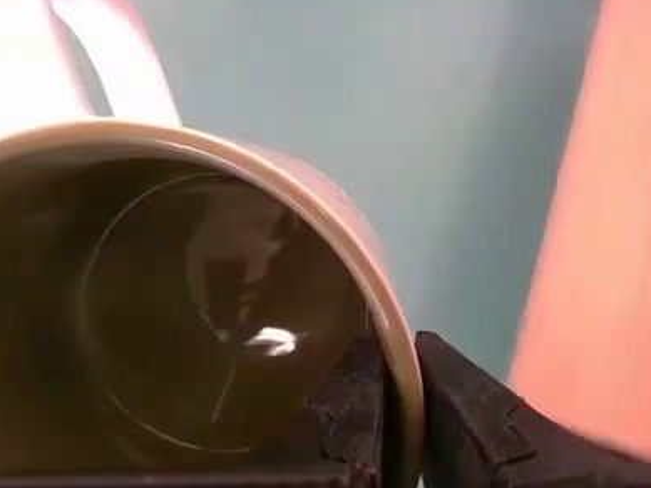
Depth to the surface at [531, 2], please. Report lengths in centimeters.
45.3 cm

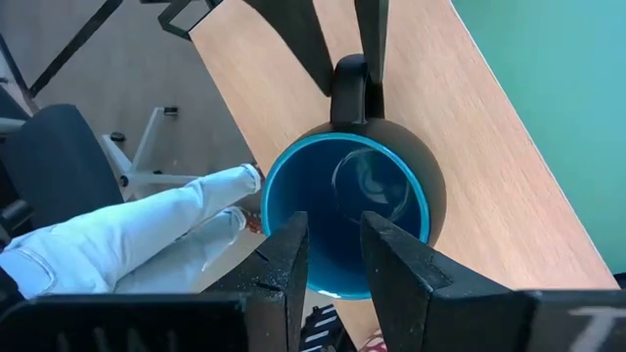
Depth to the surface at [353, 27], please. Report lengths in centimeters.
24.7 cm

